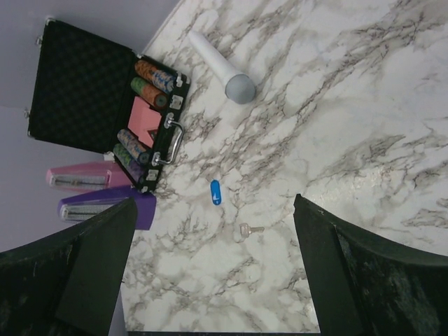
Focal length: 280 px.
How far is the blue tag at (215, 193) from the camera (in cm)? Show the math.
Actual size: about 4.7 cm
Endpoints: (214, 180), (217, 204)
Size in pixels = sqrt((217 - 214)^2 + (204 - 180)^2) = 24 px
Depth = focal length * actual size / size in pixels = 280 * 4.7 / 24 = 54.8 cm
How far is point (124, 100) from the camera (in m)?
0.754
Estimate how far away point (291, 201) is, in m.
0.416
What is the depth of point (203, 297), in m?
0.549
